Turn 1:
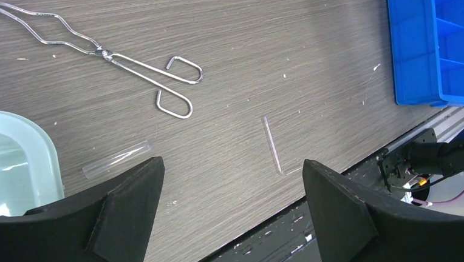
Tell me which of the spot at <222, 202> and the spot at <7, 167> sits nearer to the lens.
The spot at <7, 167>.
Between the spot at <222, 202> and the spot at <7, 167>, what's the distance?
Roughly 23.6 centimetres.
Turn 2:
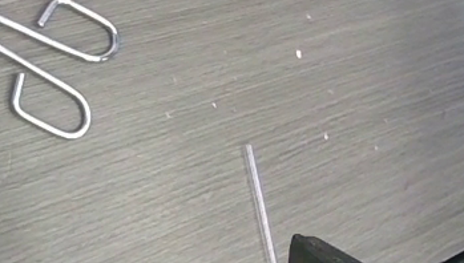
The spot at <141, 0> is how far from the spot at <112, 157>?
Roughly 9.9 centimetres.
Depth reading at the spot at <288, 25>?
Roughly 41.8 centimetres.
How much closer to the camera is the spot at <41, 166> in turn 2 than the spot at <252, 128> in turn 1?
7.1 centimetres.
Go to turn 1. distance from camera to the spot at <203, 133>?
Roughly 35.0 centimetres.
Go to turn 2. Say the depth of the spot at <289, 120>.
Roughly 41.2 centimetres.
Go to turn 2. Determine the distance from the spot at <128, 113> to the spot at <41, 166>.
Roughly 6.3 centimetres.
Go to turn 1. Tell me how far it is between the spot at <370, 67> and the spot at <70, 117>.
Roughly 51.7 centimetres.
